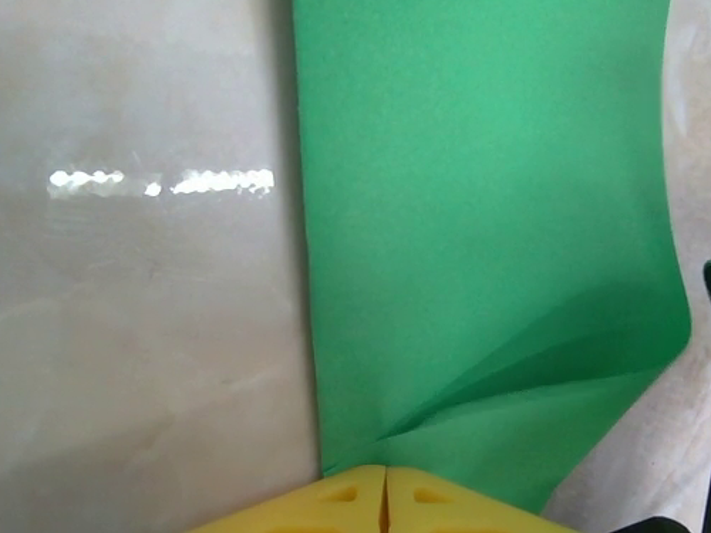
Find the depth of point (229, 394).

Close to 7.4 cm.

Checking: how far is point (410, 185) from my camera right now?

Maybe 8.7 cm.

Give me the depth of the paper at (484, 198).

Depth: 9.7 cm.

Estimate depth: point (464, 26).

The camera is 8.7 cm from point (464, 26).

